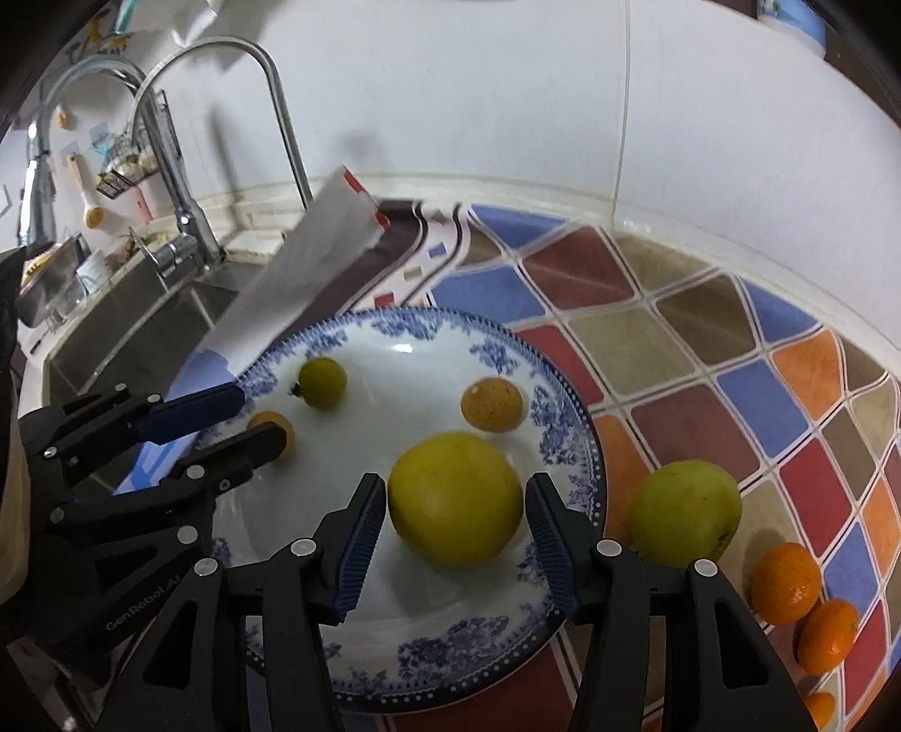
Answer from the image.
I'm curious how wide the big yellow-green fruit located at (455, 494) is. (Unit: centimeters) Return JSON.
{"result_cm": 4.5}
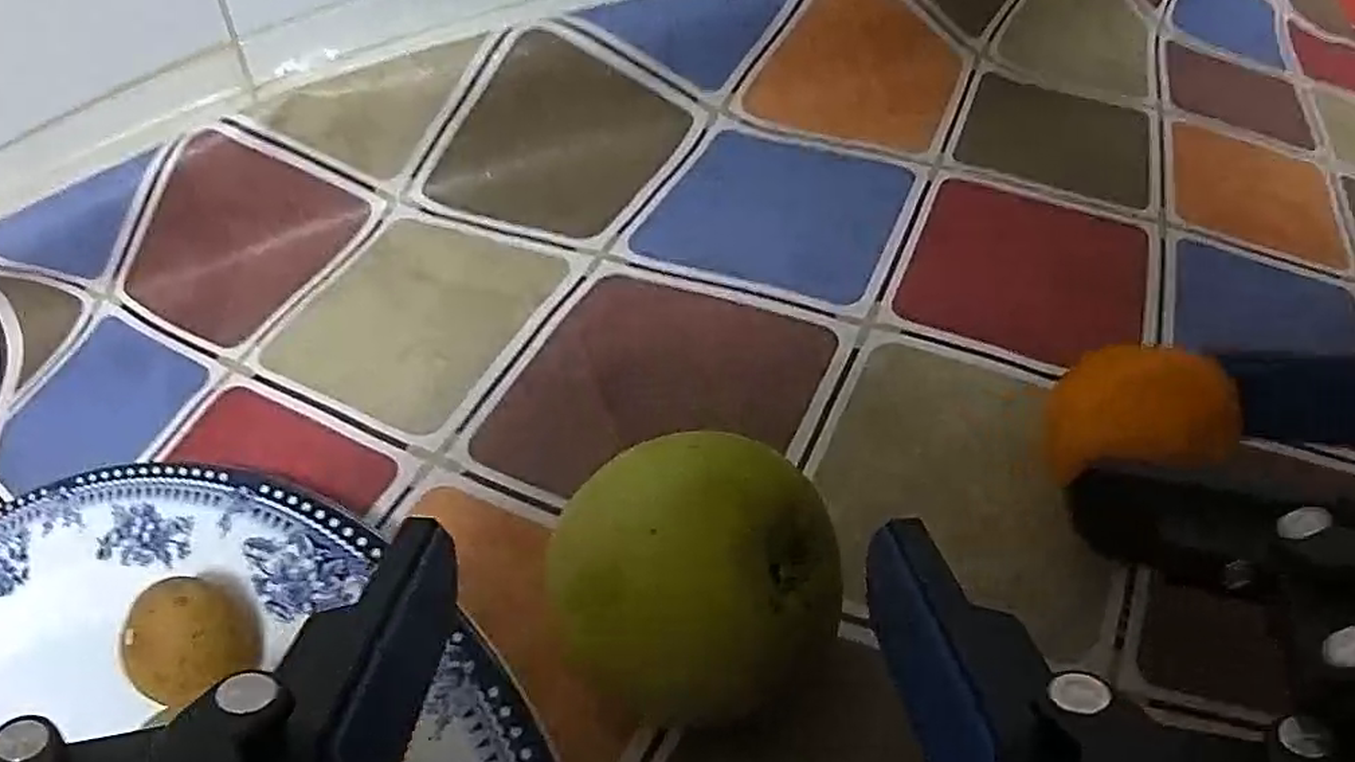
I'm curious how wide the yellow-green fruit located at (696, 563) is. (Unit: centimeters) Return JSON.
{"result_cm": 4.7}
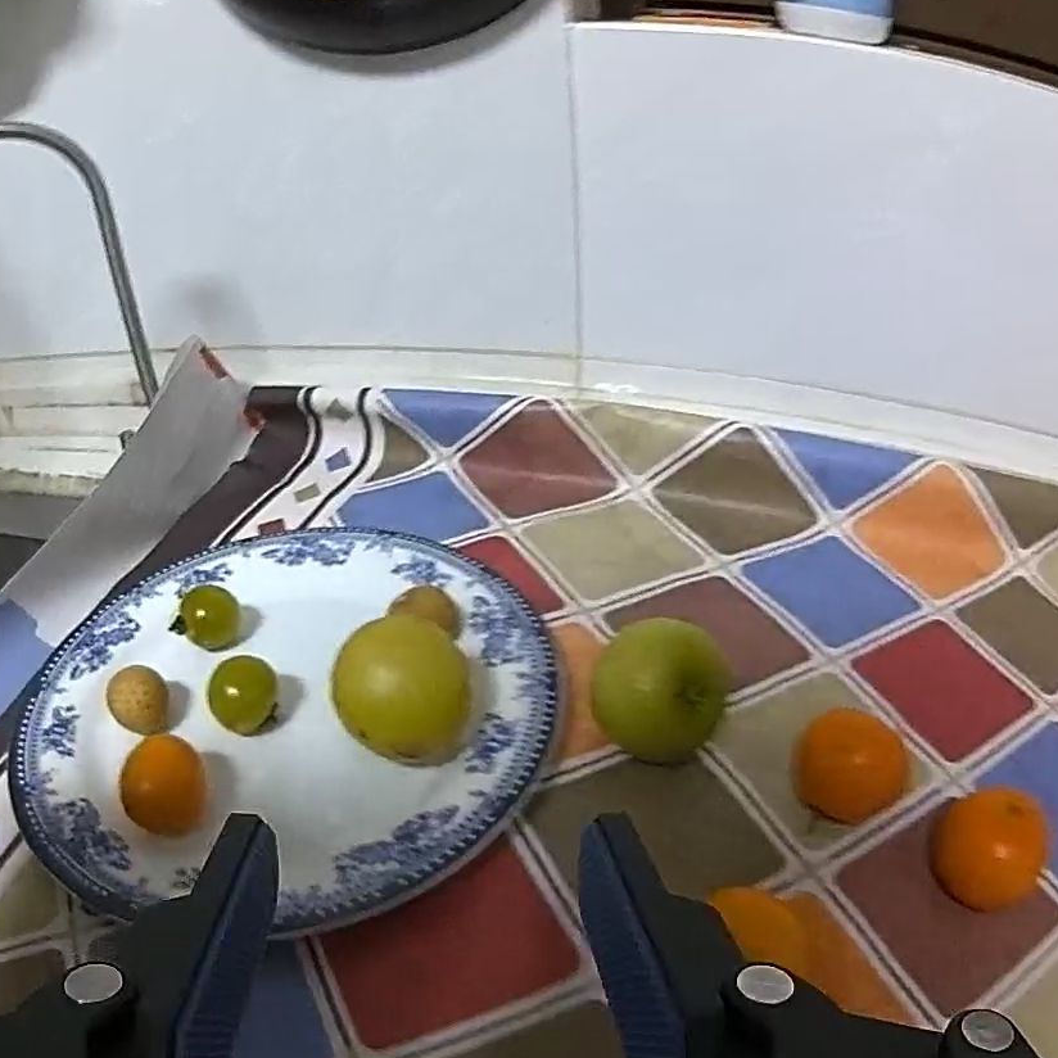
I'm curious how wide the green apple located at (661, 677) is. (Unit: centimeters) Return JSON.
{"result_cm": 4.5}
